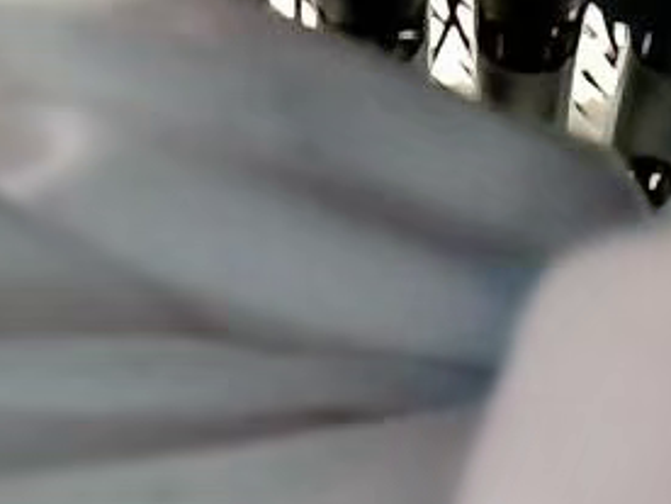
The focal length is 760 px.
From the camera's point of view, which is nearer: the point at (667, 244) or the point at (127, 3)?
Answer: point at (667, 244)
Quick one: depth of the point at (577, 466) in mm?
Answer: 63
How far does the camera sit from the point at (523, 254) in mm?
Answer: 82
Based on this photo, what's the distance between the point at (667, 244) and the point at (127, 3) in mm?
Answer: 66
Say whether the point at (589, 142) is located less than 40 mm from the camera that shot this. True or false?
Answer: False.
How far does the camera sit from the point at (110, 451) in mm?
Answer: 78
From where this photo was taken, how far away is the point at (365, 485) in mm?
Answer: 72
